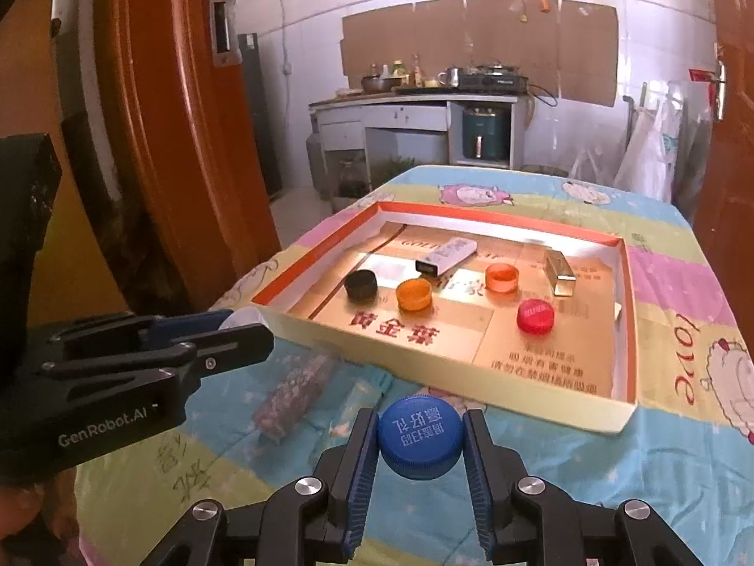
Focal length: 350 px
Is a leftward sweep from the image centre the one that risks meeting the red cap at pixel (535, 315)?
no
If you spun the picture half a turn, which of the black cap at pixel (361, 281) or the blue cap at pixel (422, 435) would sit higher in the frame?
the blue cap
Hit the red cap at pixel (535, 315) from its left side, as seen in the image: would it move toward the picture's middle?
no
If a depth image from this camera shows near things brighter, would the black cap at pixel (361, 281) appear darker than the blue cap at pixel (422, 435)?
yes
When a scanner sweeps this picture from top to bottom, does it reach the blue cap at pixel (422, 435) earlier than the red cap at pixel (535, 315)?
no
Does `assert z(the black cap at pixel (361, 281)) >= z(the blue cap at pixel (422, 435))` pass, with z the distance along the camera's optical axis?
yes
